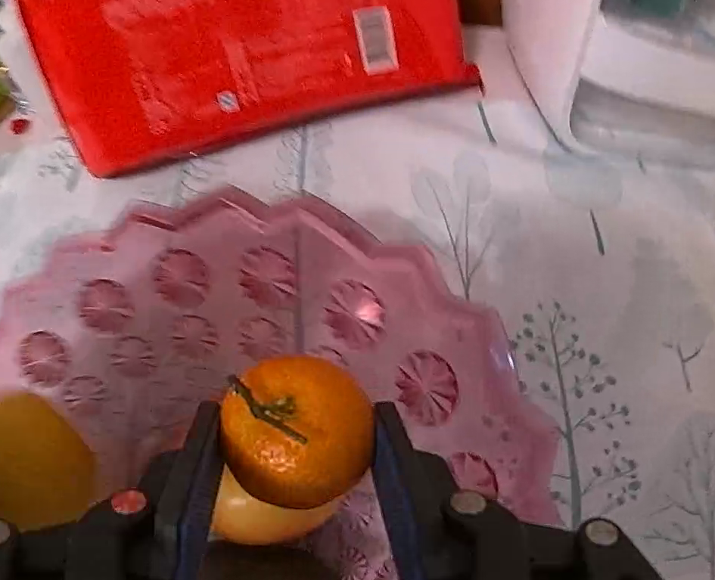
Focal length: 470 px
Input: Depth comparison between the point at (x=38, y=484) and the point at (x=223, y=54): which is farther?
Output: the point at (x=223, y=54)
Input: Depth comparison between the point at (x=165, y=6) and the point at (x=204, y=520): which is farther?
Output: the point at (x=165, y=6)
Input: i need the depth for the point at (x=53, y=360)
Output: 0.19 metres
Input: At what distance from the camera does the point at (x=142, y=363) appear?
Output: 0.21 metres
Input: In this picture, how far from the camera is the point at (x=373, y=391)?
Output: 0.19 metres
